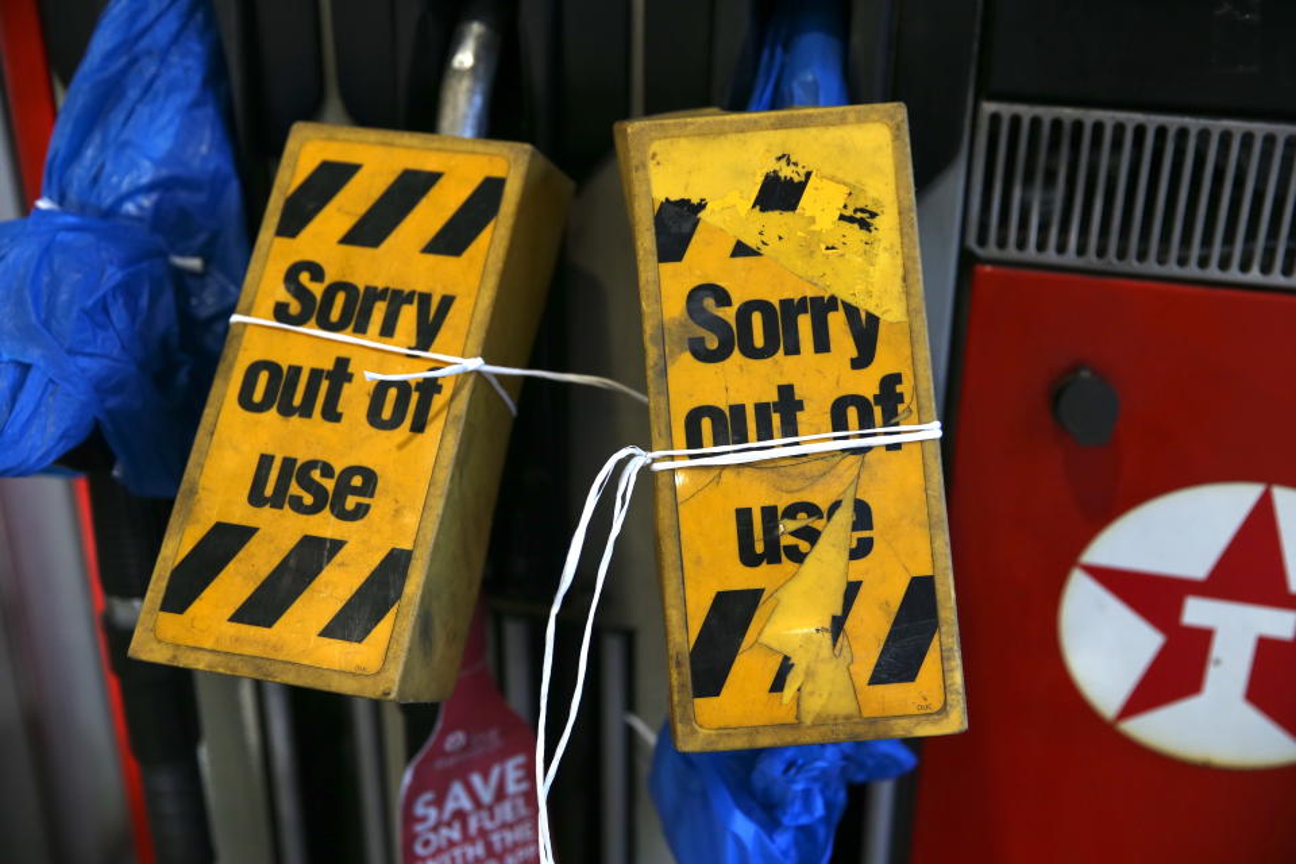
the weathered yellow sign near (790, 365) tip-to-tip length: 0.230 m.
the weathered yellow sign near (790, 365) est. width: 0.102 m.
